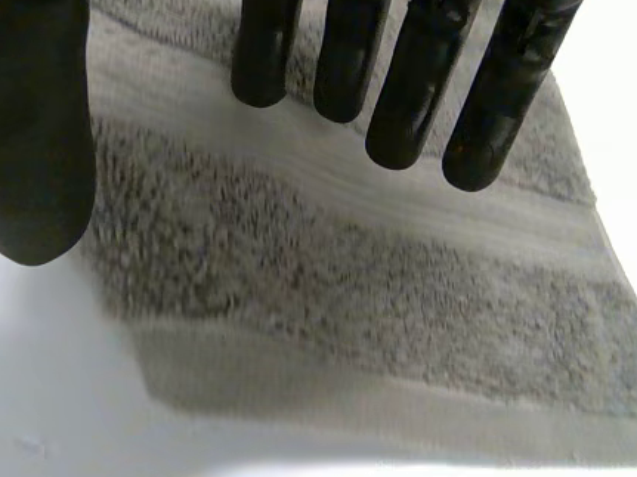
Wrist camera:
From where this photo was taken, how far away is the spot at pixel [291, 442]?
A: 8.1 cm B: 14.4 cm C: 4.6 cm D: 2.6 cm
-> B
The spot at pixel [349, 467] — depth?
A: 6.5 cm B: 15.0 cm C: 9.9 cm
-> B
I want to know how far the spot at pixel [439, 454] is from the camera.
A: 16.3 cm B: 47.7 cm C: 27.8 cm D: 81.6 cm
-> A
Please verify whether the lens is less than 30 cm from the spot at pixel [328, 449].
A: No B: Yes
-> B
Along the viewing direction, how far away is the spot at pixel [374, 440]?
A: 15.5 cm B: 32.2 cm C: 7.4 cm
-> A
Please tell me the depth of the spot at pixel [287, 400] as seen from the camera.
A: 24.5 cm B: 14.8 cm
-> B
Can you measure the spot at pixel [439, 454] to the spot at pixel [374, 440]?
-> 2.1 cm
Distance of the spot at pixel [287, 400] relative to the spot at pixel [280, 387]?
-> 0.4 cm
